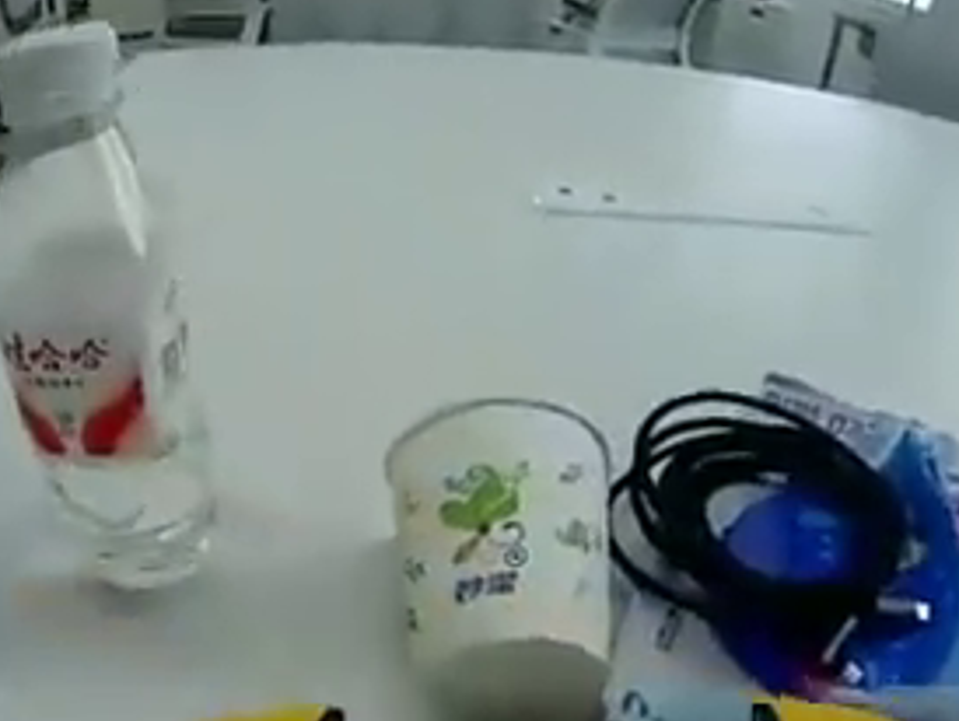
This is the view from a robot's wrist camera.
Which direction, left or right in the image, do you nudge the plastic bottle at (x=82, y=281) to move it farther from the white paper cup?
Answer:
Left.
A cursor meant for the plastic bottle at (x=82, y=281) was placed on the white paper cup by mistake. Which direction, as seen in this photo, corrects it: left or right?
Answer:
Left.
